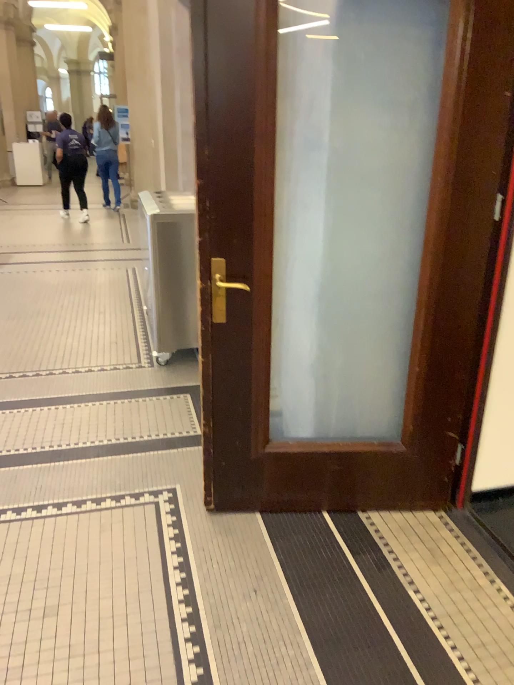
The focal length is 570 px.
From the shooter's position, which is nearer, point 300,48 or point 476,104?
point 476,104

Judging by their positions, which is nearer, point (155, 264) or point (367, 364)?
point (367, 364)

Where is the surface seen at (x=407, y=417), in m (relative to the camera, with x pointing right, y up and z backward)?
(0.58, -0.30, -2.25)

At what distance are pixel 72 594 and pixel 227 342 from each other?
3.36 ft

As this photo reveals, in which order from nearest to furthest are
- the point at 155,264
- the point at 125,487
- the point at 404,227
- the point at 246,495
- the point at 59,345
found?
the point at 404,227, the point at 246,495, the point at 125,487, the point at 155,264, the point at 59,345

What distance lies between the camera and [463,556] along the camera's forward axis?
85.6 inches

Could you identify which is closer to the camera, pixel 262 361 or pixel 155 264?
pixel 262 361

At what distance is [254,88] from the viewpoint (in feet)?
5.95

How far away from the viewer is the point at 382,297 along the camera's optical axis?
2.31 m

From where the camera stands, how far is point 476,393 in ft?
7.36

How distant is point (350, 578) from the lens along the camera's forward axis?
2062 millimetres

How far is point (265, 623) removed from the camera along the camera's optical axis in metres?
1.87

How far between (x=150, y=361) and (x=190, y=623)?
7.29 ft

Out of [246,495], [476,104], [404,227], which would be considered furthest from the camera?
[246,495]

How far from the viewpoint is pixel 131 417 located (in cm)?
319

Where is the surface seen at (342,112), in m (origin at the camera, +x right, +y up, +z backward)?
(0.30, 0.82, -2.06)

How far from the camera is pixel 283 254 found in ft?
8.60

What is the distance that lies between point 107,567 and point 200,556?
1.12 ft

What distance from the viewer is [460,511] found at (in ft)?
7.90

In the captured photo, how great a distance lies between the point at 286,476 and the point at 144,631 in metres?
0.80

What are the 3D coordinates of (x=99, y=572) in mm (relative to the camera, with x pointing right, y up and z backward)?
(-574, -839, -2072)

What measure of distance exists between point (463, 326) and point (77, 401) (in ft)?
7.33

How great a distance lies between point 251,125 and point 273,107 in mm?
90
